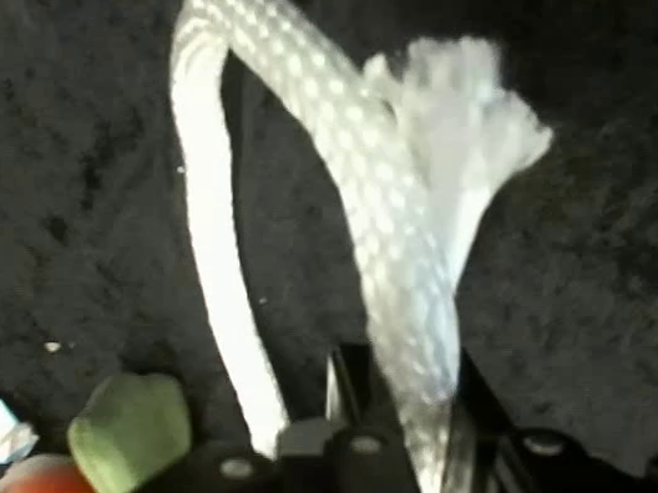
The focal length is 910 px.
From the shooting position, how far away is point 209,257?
287 millimetres

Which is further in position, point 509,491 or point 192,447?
point 192,447

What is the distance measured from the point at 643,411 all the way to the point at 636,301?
0.04m

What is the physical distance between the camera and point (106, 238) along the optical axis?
30.6 centimetres

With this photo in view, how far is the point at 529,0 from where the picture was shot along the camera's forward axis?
0.25 m

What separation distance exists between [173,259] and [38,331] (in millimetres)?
66

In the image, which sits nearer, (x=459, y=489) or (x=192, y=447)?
(x=459, y=489)

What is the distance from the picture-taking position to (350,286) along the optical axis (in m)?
0.30

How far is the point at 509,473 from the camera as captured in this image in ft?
0.41

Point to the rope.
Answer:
(308, 84)

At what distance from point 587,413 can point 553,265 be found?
0.06 meters

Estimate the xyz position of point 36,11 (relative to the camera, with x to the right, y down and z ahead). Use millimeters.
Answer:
(-88, -71, 272)

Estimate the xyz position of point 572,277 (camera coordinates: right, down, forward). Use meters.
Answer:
(0.074, 0.010, 0.288)

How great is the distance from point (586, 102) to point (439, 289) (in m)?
0.13

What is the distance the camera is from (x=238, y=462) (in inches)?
4.68

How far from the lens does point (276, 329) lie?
12.25 inches

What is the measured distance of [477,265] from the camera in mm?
290

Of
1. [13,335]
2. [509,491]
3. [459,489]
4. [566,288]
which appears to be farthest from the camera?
[13,335]
